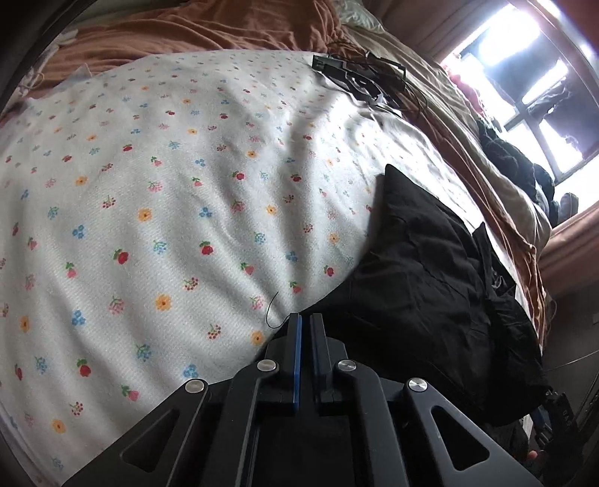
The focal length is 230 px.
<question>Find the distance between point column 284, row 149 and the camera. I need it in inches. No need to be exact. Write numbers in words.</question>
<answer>Seven inches.</answer>
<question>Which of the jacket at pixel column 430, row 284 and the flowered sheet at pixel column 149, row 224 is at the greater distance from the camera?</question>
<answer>The jacket.</answer>
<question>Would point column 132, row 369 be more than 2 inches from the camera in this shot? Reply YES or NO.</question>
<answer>YES.</answer>
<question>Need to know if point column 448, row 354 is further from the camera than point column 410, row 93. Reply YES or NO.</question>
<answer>NO.</answer>
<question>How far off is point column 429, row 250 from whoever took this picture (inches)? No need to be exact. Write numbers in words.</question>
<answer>Seven inches.</answer>
